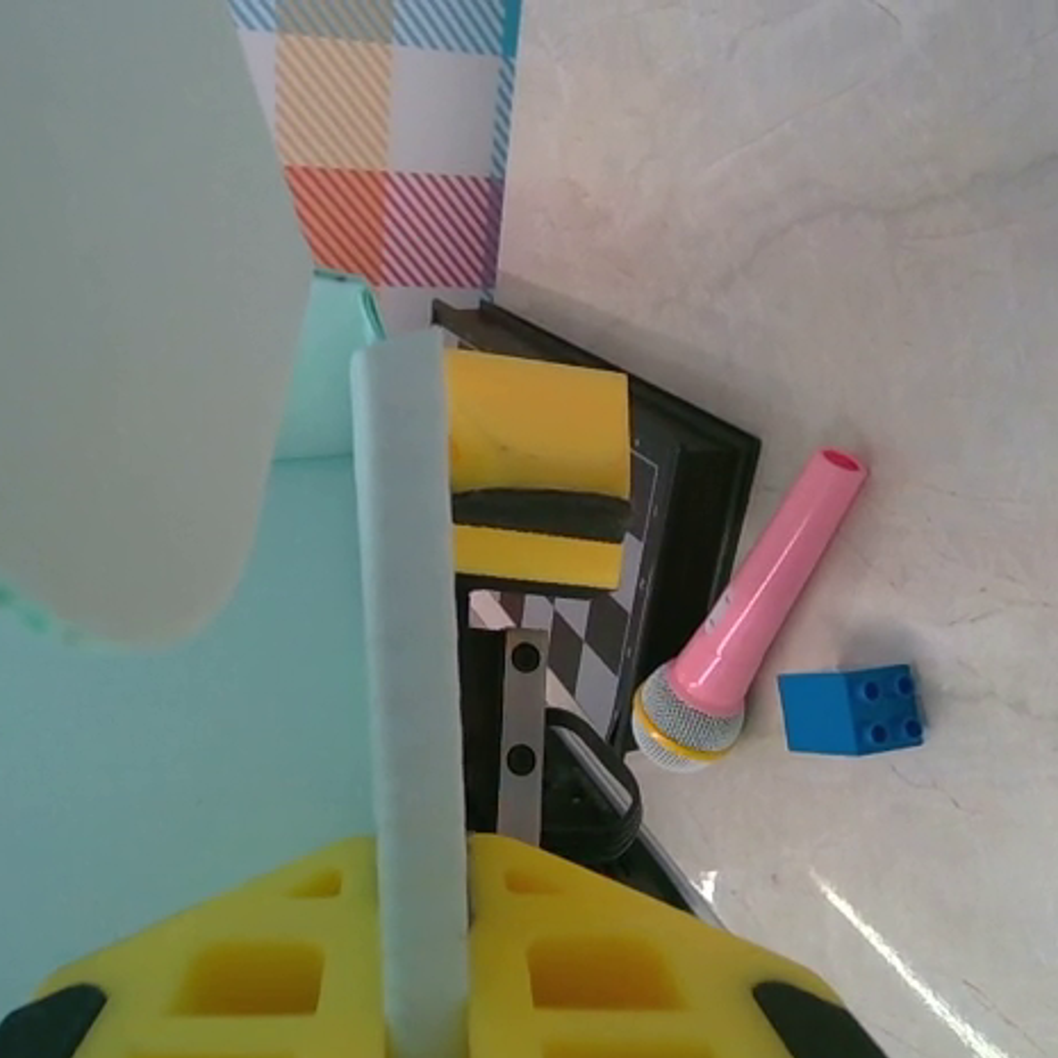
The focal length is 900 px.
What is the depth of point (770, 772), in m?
0.423
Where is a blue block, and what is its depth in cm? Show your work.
Pixel: (838, 711)
Endpoints: (848, 671), (854, 753)
Span in pixels = √((854 − 848)² + (753 − 671)²) = 82 px
True span ≈ 3.0 cm
Depth = focal length × true span / span in pixels = 900 × 3.0 / 82 = 32.9 cm
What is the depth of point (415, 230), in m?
0.711
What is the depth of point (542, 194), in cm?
60.7
